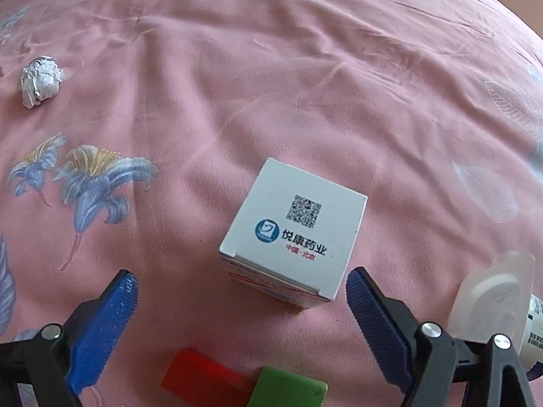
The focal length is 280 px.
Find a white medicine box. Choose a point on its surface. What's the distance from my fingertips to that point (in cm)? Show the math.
Where the fingertips would meet: at (243, 269), depth: about 13.1 cm
White medicine box: at (293, 232), depth: about 9.6 cm
Forward = object depth - fingertip depth = 9.6 - 13.1 = -3.5 cm
Right of the fingertips: about 1.7 cm
Down from the fingertips: about -2.2 cm
Total distance = sqrt(forward^2 + right^2 + down^2) = sqrt((-3.5)^2 + 1.7^2 + (-2.2)^2) = 4.5 cm
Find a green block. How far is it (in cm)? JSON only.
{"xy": [284, 403], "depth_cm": 9.3}
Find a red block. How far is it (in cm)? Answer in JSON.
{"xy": [203, 383], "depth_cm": 10.6}
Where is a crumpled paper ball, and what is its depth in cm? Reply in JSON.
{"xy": [40, 80], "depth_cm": 19.7}
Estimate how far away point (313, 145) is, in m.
0.174
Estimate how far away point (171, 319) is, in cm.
13.2
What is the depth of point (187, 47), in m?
0.229
